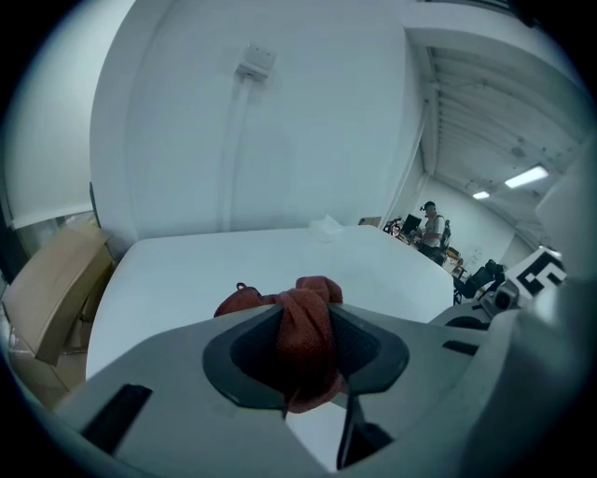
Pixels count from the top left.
distance camera the red cloth at pixel (309,308)
In cm, please. 8.2 centimeters.
Depth-wise, pixel (409,132) or pixel (402,179): which comes first? Pixel (409,132).
What's the depth to pixel (303,303) (cm)? 8.4 centimeters.
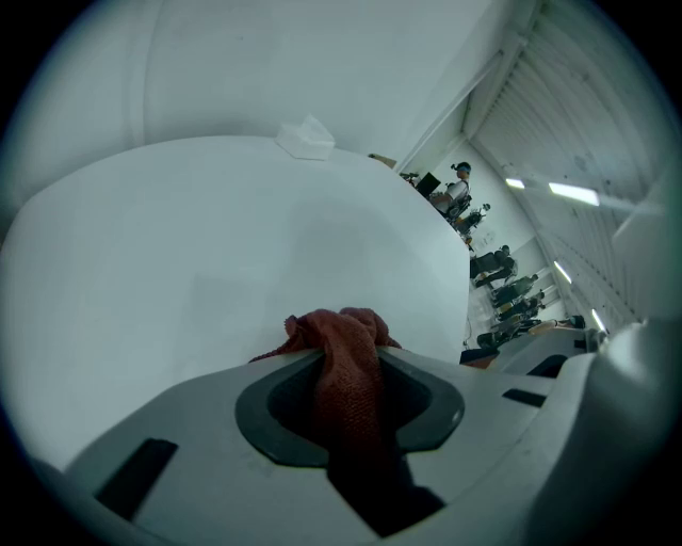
distance camera the red cloth at pixel (344,351)
In cm, please. 9.1 centimeters.
Depth-wise, pixel (395,324) or pixel (378,197): which comes first? Pixel (395,324).
What's the depth to pixel (242,269) (cm)? 13.7 centimeters.
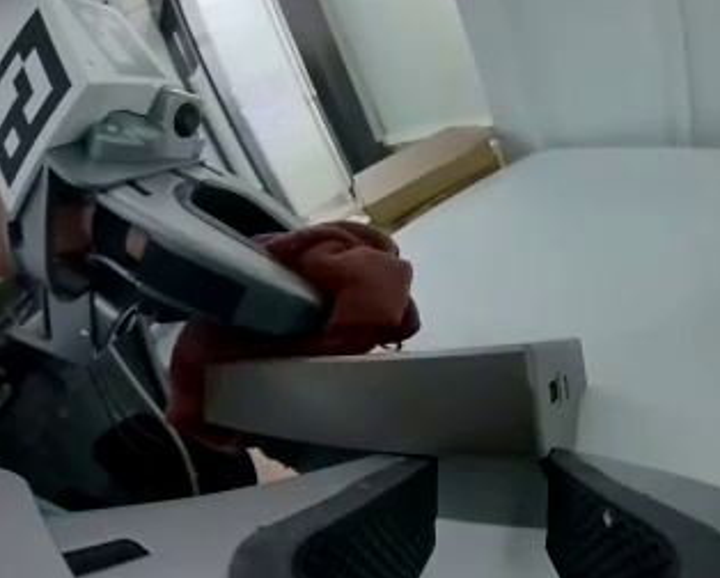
distance camera pixel (514,60)
In cm, please. 50.7 centimeters.
Depth-wise, pixel (647,285) or pixel (462,228): which comes first? Pixel (647,285).
What's the depth to pixel (317,322) (cm)? 14.9 centimeters.
